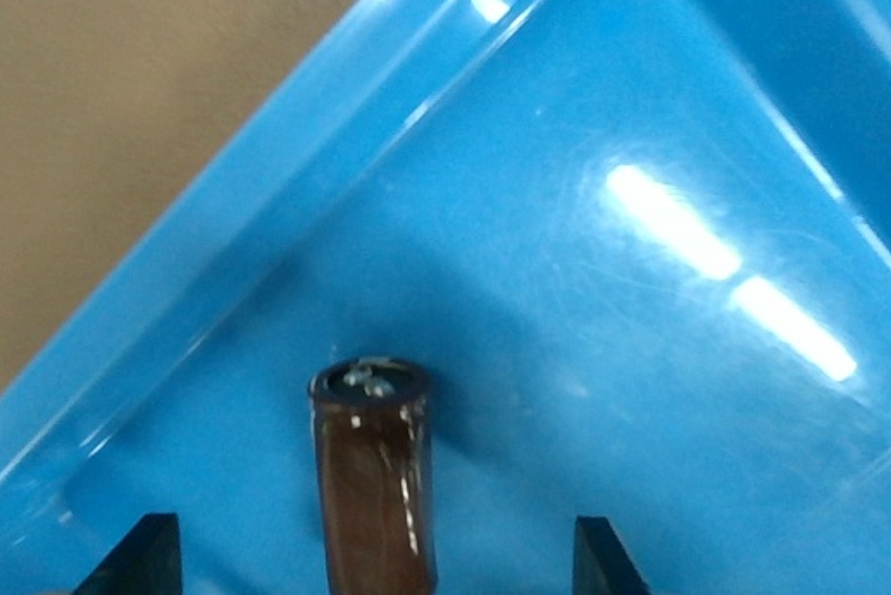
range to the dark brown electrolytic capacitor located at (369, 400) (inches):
5.5
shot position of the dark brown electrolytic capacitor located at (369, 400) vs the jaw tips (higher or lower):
higher
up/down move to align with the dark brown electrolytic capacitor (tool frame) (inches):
1.7 up
